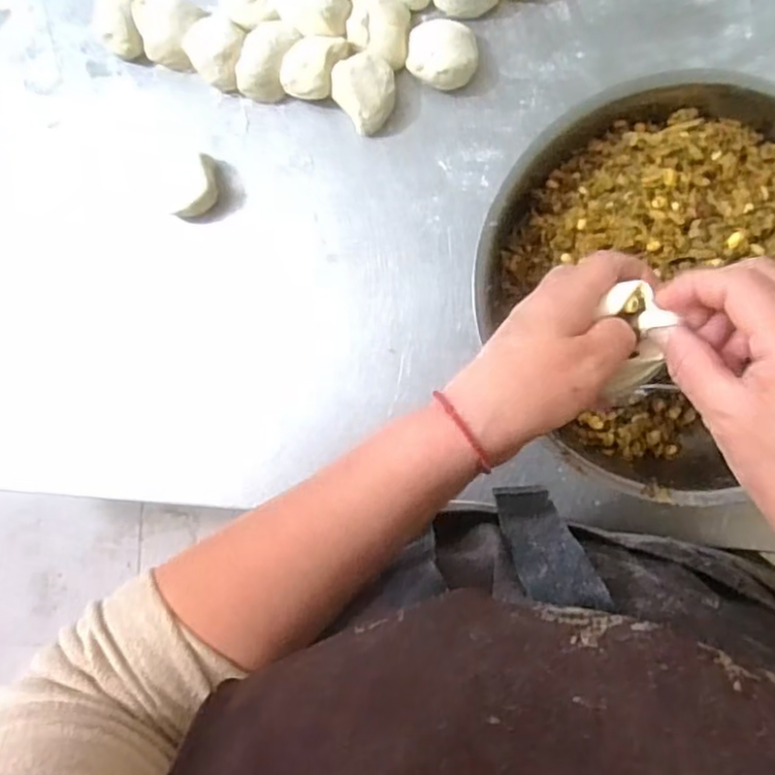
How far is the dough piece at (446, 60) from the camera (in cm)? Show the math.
Edge pixels: (406, 57), (479, 57)
Real span: about 5.3 cm
Span in pixels = 479 - 406 = 73 px
Focal length: about 670 px
Depth = focal length * real span / span in pixels = 670 * 5.3 / 73 = 48.6 cm
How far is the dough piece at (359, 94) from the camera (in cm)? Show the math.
Edge pixels: (364, 51), (364, 136)
Real span: about 6.3 cm
Span in pixels = 136 - 51 = 85 px
Depth = focal length * real span / span in pixels = 670 * 6.3 / 85 = 49.7 cm
